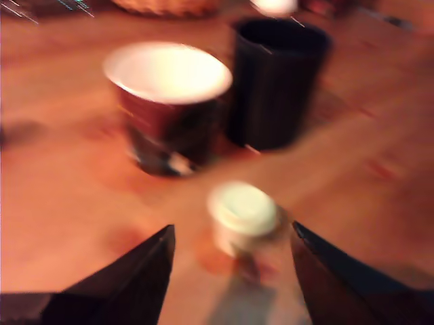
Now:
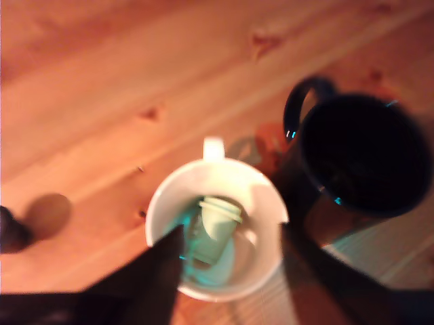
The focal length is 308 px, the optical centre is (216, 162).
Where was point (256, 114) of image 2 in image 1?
hidden
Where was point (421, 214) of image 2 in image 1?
[356, 139]
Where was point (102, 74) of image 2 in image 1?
[87, 62]
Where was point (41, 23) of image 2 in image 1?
[43, 37]
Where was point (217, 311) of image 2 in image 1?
[175, 195]
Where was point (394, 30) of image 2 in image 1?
hidden
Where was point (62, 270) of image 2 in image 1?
[27, 166]
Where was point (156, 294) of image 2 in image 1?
on the gripper
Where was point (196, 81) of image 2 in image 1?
hidden
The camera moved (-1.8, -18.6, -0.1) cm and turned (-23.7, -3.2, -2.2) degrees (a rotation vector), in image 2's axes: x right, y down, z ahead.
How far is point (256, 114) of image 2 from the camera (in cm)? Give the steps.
Match in image 1: hidden, so can't triangulate
Estimated depth ≈ 30.2 cm
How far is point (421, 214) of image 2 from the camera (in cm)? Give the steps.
Match in image 1: (356, 139)
Lens distortion: small
Corrected for the turn = (356, 139) rotated by (23.7, 3.2, 2.2) degrees = (401, 3)
Parallax in y = 3 - 214 = -211 px
Pixels from centre = 3 - 162 = -159 px
Depth = (focal length × move down - pixels from centre × move ahead) / parallax = (308 × (-18.6) - (-159) × (-0.1)) / (-211) = (-5728.8 - 15.9) / (-211) = -5744.7 / (-211) = 27.2 cm
